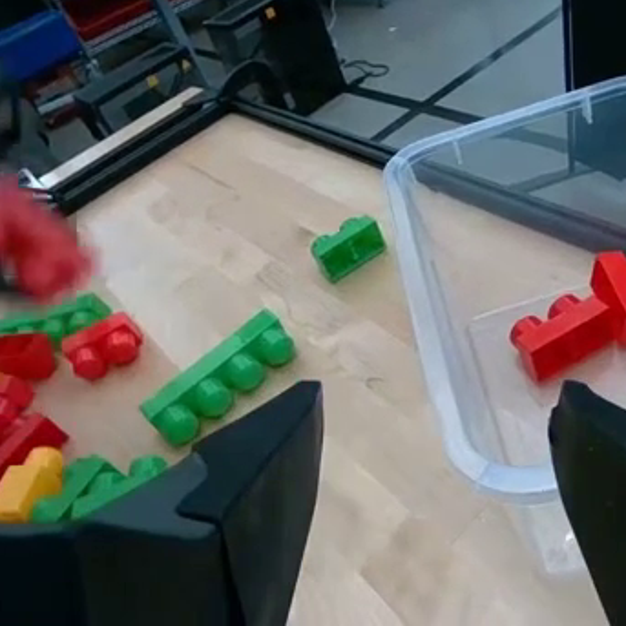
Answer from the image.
Suppose the image were accidentally flipped horizontally. Would the red two-stud block seen at (625, 280) then show up to the right or left of the green block seen at (349, 249)?
Answer:
Left
If the green block seen at (349, 249) were pushed straight toward the red two-stud block seen at (625, 280), which way would it move from the camera's view, left or right?
Answer:
Right
